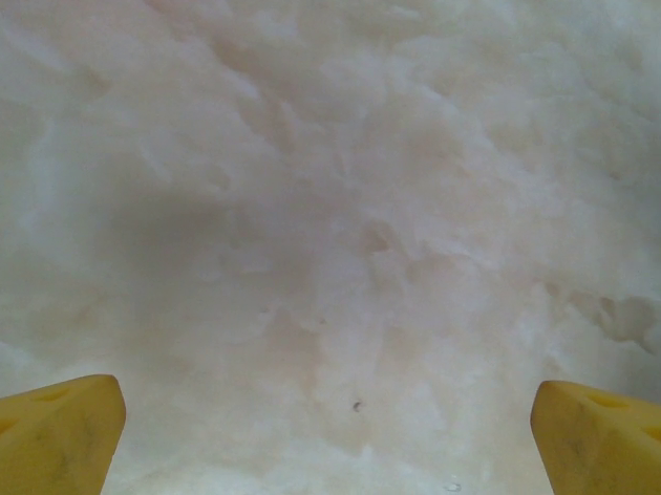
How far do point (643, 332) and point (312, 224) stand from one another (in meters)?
0.189

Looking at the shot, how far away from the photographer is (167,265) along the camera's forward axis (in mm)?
147

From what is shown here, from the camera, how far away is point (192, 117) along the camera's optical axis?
0.154 m

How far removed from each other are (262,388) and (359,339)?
42mm

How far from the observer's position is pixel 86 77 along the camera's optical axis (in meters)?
0.144

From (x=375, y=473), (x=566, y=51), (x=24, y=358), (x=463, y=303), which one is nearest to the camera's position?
(x=24, y=358)

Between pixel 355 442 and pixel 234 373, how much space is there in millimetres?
56

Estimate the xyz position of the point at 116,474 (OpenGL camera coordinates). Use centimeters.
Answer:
(-7.1, -7.6, -13.5)

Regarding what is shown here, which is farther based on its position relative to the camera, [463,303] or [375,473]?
[463,303]

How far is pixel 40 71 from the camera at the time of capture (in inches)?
5.49

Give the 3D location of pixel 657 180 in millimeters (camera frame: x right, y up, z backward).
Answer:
(184, 37, -232)

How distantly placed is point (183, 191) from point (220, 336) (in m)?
0.055

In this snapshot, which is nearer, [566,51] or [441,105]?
[441,105]

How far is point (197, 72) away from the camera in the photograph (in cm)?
15.7

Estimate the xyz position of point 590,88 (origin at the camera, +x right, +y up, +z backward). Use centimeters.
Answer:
(14.0, 8.6, -22.2)

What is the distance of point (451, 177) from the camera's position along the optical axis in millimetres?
189

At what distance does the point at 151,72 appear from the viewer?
5.95 inches

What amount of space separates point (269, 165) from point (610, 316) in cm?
18.8

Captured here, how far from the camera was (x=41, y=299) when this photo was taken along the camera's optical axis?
0.437 feet

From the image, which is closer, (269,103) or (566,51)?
(269,103)

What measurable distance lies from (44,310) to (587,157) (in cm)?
25.3

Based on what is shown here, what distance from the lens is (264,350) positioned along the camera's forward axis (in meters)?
0.155

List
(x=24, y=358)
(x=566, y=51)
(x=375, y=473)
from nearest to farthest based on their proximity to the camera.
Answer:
(x=24, y=358)
(x=375, y=473)
(x=566, y=51)
